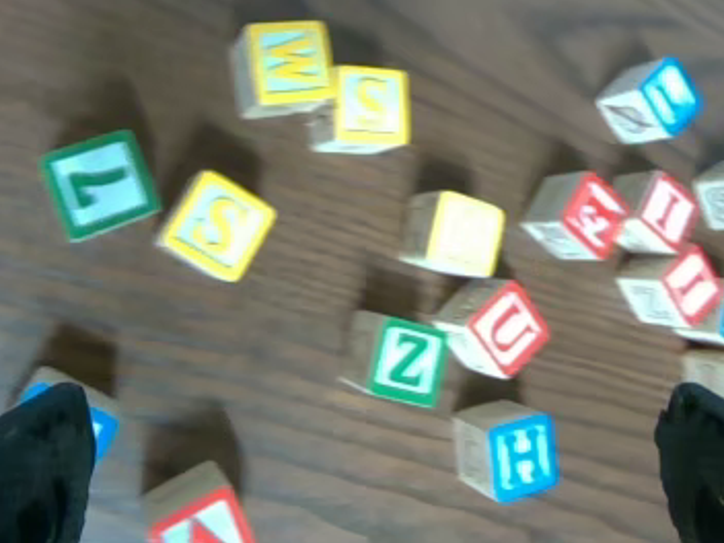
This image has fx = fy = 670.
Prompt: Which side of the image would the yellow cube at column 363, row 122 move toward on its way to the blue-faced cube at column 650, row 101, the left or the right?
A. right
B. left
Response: A.

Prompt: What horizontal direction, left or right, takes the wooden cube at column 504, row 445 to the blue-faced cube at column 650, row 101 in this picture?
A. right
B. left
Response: A.

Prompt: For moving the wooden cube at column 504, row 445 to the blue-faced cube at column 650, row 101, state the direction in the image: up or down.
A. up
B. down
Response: A.

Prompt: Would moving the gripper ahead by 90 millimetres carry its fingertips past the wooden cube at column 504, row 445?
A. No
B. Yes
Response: A.

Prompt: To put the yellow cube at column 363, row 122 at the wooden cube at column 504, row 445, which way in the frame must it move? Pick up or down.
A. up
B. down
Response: B.

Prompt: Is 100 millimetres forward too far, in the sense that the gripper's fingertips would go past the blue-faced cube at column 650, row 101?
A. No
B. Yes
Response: A.

